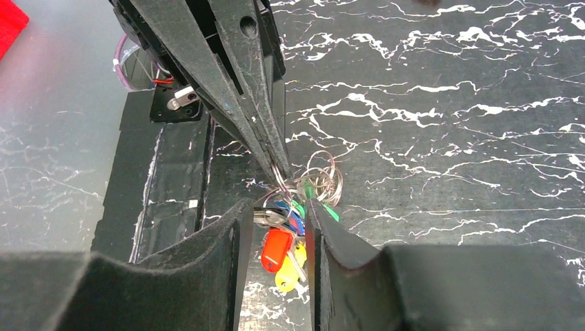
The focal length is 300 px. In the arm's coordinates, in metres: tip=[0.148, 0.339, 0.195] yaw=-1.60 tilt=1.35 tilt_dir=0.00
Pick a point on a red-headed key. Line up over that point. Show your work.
Red-headed key: pixel (283, 241)
Where the gripper would land: (299, 261)
Error right in the picture ~ -0.011 m
Error up in the picture ~ 0.010 m
Picture right, in the arm's axes = (cos(yaw), sin(yaw)) = (cos(-1.60), sin(-1.60)) = (-0.029, -1.000)
Picture up, in the arm's axes = (-sin(yaw), cos(yaw)) = (1.000, -0.029)
Move = error right * picture right + error up * picture up = -0.011 * (-0.029, -1.000) + 0.010 * (1.000, -0.029) = (0.010, 0.011) m
Goal = tip + move = (0.148, 0.339) + (0.010, 0.011) = (0.158, 0.350) m
Length of the move = sqrt(0.010**2 + 0.011**2) = 0.015 m
Lined up already (within 0.02 m)? 0.015 < 0.02, so yes
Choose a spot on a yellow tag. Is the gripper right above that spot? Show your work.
Yellow tag: pixel (287, 275)
Where the gripper would land: (299, 261)
Error right in the picture ~ -0.013 m
Error up in the picture ~ -0.012 m
Picture right, in the arm's axes = (cos(yaw), sin(yaw)) = (cos(-1.60), sin(-1.60)) = (-0.029, -1.000)
Picture up, in the arm's axes = (-sin(yaw), cos(yaw)) = (1.000, -0.029)
Move = error right * picture right + error up * picture up = -0.013 * (-0.029, -1.000) + (-0.012) * (1.000, -0.029) = (-0.012, 0.013) m
Goal = tip + move = (0.148, 0.339) + (-0.012, 0.013) = (0.136, 0.352) m
Length of the move = sqrt((-0.012)**2 + 0.013**2) = 0.018 m
Lined up (within 0.02 m)? 0.018 < 0.02, so yes
